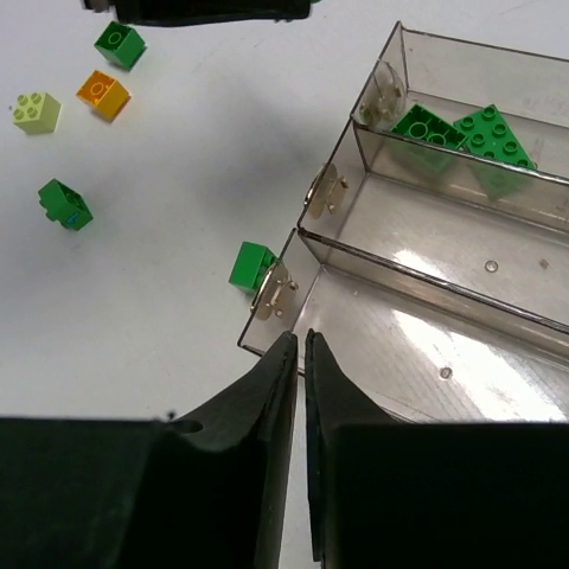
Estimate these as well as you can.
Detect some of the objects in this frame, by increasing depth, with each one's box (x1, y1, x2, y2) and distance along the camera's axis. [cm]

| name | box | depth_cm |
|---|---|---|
| green toy block | [229, 242, 277, 293] | 32.2 |
| green toy block | [454, 104, 536, 199] | 32.6 |
| green toy block | [391, 104, 466, 173] | 32.9 |
| green toy block | [38, 179, 92, 230] | 38.0 |
| orange toy block | [77, 70, 130, 121] | 41.8 |
| green toy block | [13, 92, 62, 134] | 43.4 |

